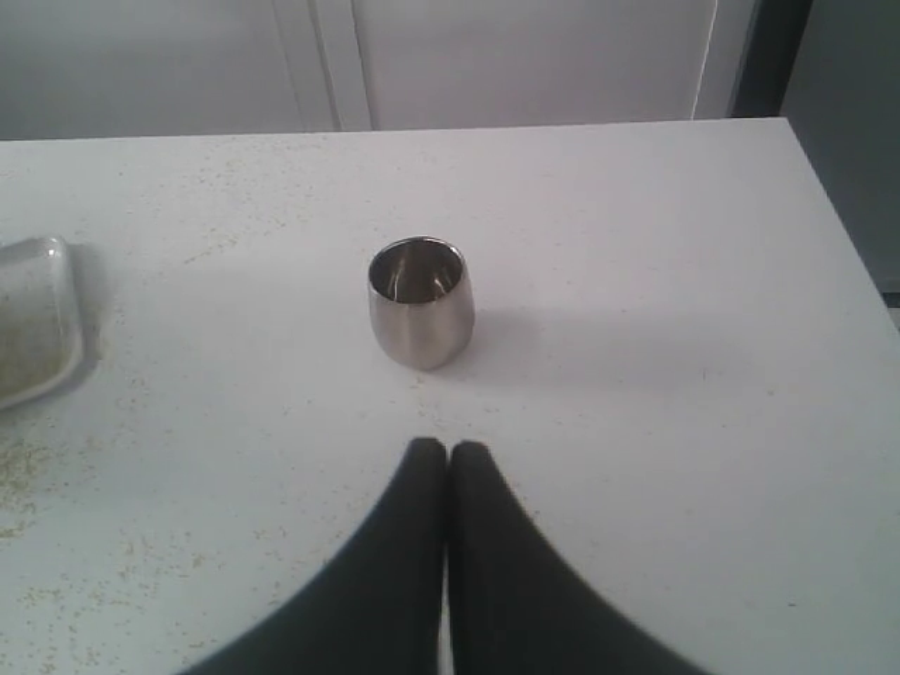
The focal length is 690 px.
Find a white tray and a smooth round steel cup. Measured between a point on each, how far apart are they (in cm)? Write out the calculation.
White tray: at (42, 343), depth ~ 54.9 cm
Smooth round steel cup: at (419, 287), depth ~ 50.3 cm
Gap across the image ~ 30.0 cm
Depth gap = 54.9 - 50.3 = 4.6 cm
Straight-line distance = sqrt(gap across the image**2 + depth gap**2) = sqrt(30.0**2 + 4.6**2) = 30.4 cm
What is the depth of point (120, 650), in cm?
38.3
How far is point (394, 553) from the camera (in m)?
0.080
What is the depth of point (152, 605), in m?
0.399
